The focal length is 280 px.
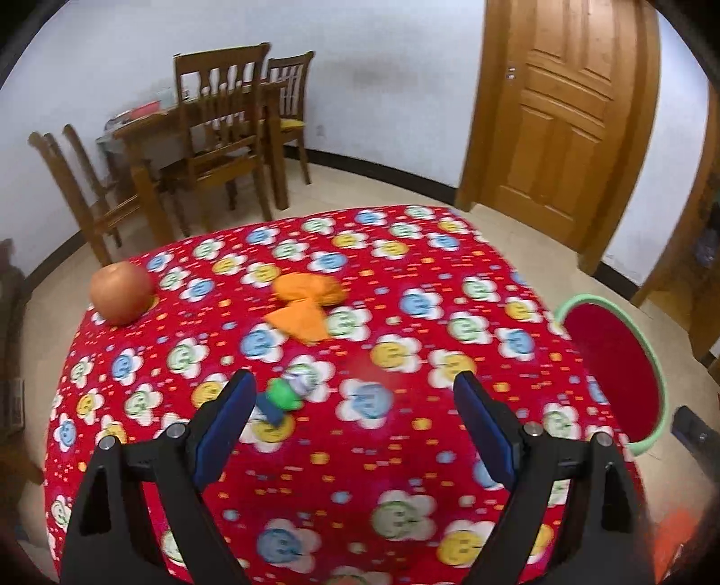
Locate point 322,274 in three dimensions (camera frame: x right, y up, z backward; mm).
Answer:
(-35, 24, -281)

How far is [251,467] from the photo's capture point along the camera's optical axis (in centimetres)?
14.8

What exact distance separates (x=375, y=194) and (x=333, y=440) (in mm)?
1676

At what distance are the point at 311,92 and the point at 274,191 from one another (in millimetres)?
956

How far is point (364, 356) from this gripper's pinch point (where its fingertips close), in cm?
8.4

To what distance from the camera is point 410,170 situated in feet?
5.388

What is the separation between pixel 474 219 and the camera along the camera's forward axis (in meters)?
1.518

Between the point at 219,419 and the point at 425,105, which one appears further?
the point at 425,105

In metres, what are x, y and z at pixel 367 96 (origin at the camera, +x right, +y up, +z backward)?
(0.070, 1.298, -1.443)

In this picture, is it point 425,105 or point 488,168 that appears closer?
point 425,105

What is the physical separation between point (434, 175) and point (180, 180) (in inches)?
55.76

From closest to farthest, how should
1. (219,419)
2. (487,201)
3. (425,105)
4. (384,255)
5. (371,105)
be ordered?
(219,419) < (384,255) < (425,105) < (371,105) < (487,201)

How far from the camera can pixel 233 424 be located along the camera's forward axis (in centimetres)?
8.5

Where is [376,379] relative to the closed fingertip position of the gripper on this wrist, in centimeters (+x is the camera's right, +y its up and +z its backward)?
(1.5, -2.6, -6.9)

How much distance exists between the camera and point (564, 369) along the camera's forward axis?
198mm

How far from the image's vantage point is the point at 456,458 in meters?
0.155

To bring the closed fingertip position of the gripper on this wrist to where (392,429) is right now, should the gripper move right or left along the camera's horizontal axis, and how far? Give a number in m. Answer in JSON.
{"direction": "right", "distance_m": 0.024}

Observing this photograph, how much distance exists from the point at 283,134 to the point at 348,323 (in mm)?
1523

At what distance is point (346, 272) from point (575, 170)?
1689 mm

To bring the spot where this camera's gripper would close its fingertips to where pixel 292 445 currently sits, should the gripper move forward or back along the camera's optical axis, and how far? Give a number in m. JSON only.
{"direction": "forward", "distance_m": 0.031}

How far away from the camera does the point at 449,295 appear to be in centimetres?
26.5

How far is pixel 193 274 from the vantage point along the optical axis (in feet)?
0.922

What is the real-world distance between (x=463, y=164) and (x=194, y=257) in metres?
1.561

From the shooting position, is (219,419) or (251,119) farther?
(251,119)

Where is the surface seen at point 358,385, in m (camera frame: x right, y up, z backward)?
(0.001, -0.064, -0.196)

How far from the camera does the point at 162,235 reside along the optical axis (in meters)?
0.958

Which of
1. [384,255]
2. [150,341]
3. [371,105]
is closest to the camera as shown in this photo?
[150,341]
